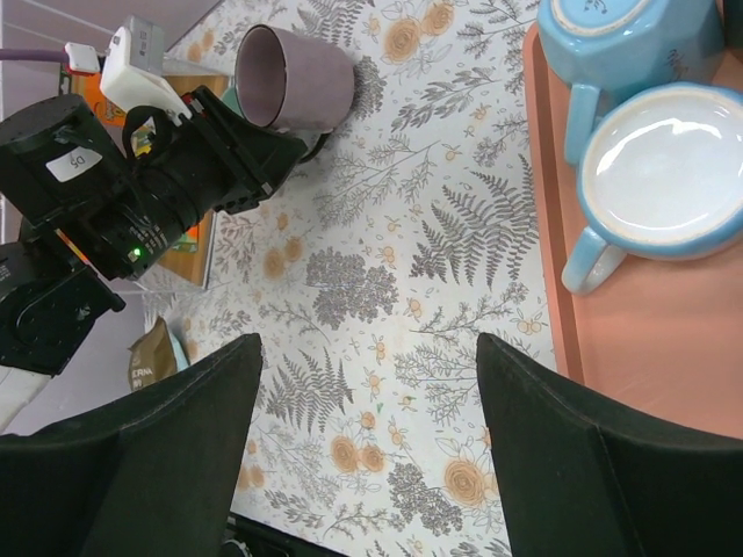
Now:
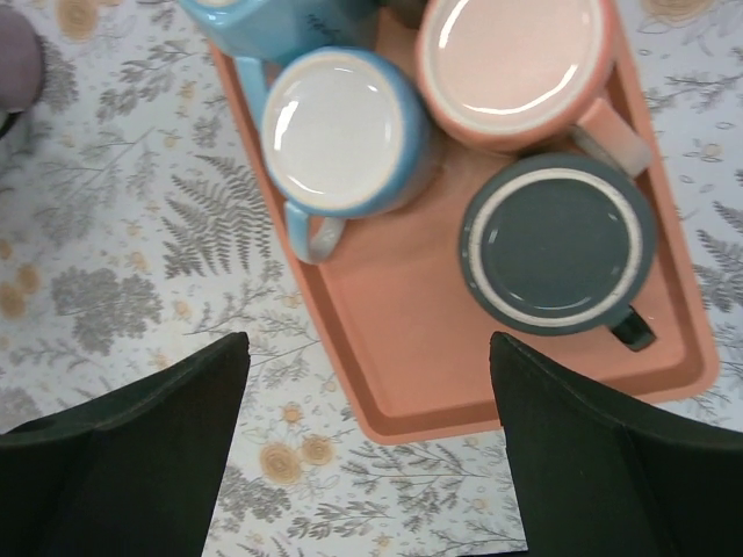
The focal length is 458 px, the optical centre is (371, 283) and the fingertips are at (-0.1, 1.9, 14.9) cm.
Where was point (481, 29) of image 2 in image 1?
out of view
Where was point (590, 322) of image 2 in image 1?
out of view
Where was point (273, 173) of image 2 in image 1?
[583, 196]
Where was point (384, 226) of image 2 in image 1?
[666, 276]
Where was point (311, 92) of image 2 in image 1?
[657, 124]
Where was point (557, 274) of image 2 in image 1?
out of view
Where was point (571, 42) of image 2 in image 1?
out of view
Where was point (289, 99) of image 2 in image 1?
[628, 127]
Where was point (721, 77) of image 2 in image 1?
out of view
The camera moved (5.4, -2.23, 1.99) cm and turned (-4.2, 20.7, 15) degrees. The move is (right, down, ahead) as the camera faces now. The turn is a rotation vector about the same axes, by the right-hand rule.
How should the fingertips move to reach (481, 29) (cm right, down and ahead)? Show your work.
In image 1: out of view, so can't triangulate
Depth by eye ≈ 18.7 cm
Right of the camera = (x - centre x) · depth / focal length = (481 - 371) · 18.7 / 458 = 4.5 cm
Down from the camera = (y - centre y) · depth / focal length = (29 - 283) · 18.7 / 458 = -10.4 cm
Offset = (right, down, depth) - fingertips = (4.5, -10.4, 18.7) - (-0.1, 1.9, 14.9) = (4.6, -12.3, 3.8) cm
If I closed now, would that point be between the fingertips? no
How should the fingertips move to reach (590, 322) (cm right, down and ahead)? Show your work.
In image 1: out of view, so can't triangulate
Depth by eye ≈ 20.3 cm
Right of the camera = (x - centre x) · depth / focal length = (590 - 371) · 20.3 / 458 = 9.7 cm
Down from the camera = (y - centre y) · depth / focal length = (322 - 283) · 20.3 / 458 = 1.7 cm
Offset = (right, down, depth) - fingertips = (9.7, 1.7, 20.3) - (-0.1, 1.9, 14.9) = (9.8, -0.2, 5.4) cm
If I closed now, would that point be between the fingertips? no
